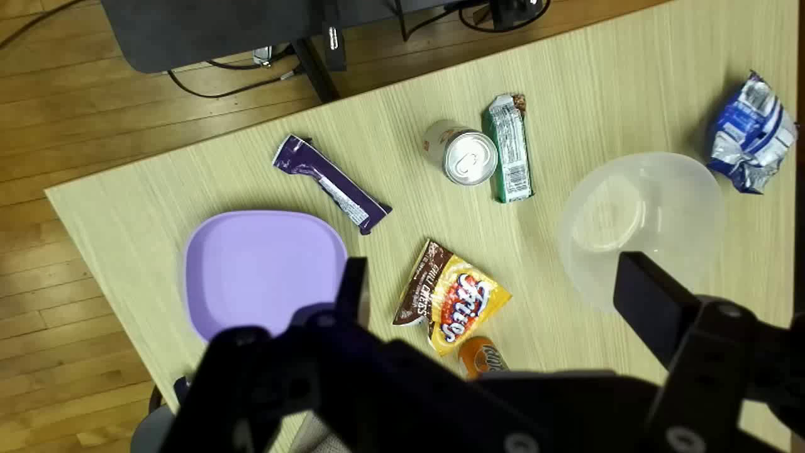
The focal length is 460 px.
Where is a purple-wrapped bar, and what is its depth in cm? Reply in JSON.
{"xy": [300, 159], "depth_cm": 50.4}
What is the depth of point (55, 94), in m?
1.101
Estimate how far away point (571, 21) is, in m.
1.236
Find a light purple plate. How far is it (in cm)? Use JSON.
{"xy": [264, 255], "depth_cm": 55.2}
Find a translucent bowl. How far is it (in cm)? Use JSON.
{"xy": [644, 206], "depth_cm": 61.9}
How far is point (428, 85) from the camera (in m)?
0.524
